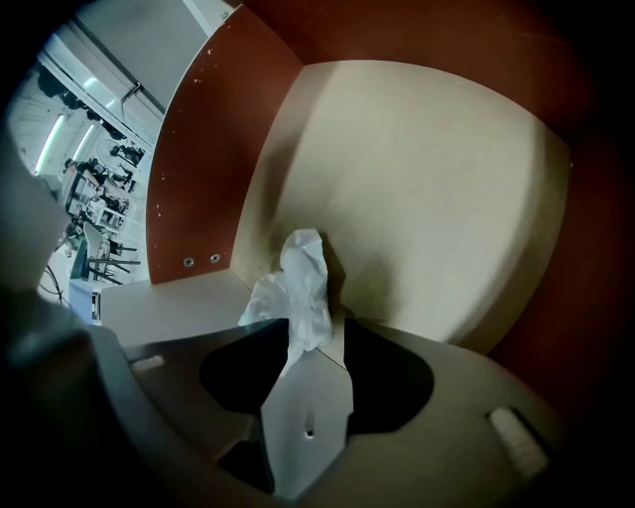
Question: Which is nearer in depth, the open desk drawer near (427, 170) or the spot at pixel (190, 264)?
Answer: open desk drawer near (427, 170)

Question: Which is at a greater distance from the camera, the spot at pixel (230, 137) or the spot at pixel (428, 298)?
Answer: spot at pixel (230, 137)

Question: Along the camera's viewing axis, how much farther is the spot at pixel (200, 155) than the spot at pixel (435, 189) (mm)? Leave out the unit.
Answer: 21

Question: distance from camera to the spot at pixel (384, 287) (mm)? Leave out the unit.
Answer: 108

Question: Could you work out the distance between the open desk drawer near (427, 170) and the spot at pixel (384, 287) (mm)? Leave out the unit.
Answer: 93

